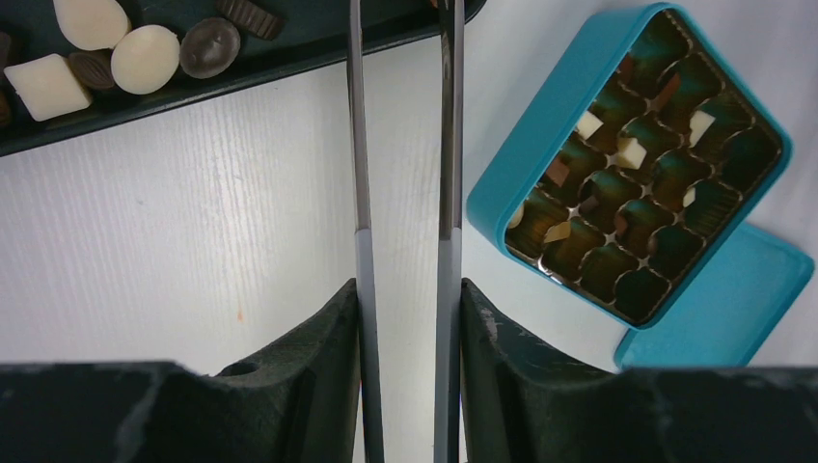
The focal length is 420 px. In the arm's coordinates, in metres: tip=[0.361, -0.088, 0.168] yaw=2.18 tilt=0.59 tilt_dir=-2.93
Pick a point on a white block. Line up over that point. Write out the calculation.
White block: pixel (49, 89)
Going straight down, the gripper lands at: (356, 186)
Error right in the image ≈ -0.156 m
Error up in the image ≈ 0.068 m
Image right, in the arm's axes = (cos(yaw), sin(yaw)) = (cos(2.18), sin(2.18)) = (-0.572, 0.820)
Image up, in the arm's axes = (-sin(yaw), cos(yaw)) = (-0.820, -0.572)
Move = error right · image right + error up · image up = -0.156 · (-0.572, 0.820) + 0.068 · (-0.820, -0.572) = (0.033, -0.167) m
New position = tip + move = (0.361, -0.088) + (0.033, -0.167) = (0.394, -0.255) m
Distance to move = √(0.033² + (-0.167)²) = 0.170 m
Lined up before moving (within 0.02 m)? 0.170 ≥ 0.02, so no
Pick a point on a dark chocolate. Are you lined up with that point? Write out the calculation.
Dark chocolate: pixel (211, 42)
Going straight down, the gripper lands at: (356, 186)
Error right in the image ≈ -0.075 m
Error up in the image ≈ 0.090 m
Image right, in the arm's axes = (cos(yaw), sin(yaw)) = (cos(2.18), sin(2.18)) = (-0.572, 0.820)
Image up, in the arm's axes = (-sin(yaw), cos(yaw)) = (-0.820, -0.572)
Move = error right · image right + error up · image up = -0.075 · (-0.572, 0.820) + 0.090 · (-0.820, -0.572) = (-0.031, -0.113) m
New position = tip + move = (0.361, -0.088) + (-0.031, -0.113) = (0.330, -0.201) m
Distance to move = √((-0.031)² + (-0.113)²) = 0.117 m
Lined up (within 0.02 m)? 0.117 ≥ 0.02, so no
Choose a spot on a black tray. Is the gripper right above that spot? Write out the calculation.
Black tray: pixel (308, 47)
Going straight down, the gripper lands at: (356, 186)
Error right in the image ≈ -0.024 m
Error up in the image ≈ 0.089 m
Image right, in the arm's axes = (cos(yaw), sin(yaw)) = (cos(2.18), sin(2.18)) = (-0.572, 0.820)
Image up, in the arm's axes = (-sin(yaw), cos(yaw)) = (-0.820, -0.572)
Move = error right · image right + error up · image up = -0.024 · (-0.572, 0.820) + 0.089 · (-0.820, -0.572) = (-0.059, -0.071) m
New position = tip + move = (0.361, -0.088) + (-0.059, -0.071) = (0.302, -0.159) m
Distance to move = √((-0.059)² + (-0.071)²) = 0.092 m
Lined up (within 0.02 m)? 0.092 ≥ 0.02, so no
